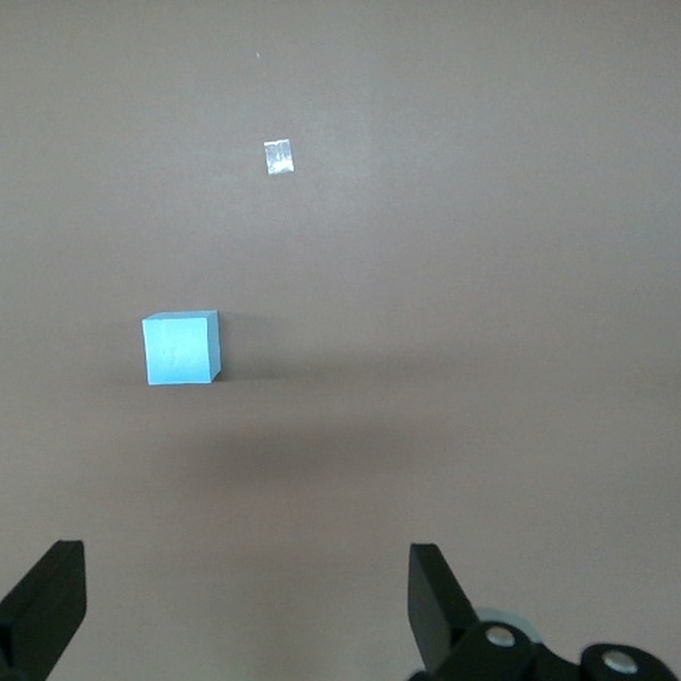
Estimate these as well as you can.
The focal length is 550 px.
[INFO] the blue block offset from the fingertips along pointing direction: 13.1 in
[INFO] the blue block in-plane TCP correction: 3.2 in to the left and 1.6 in up
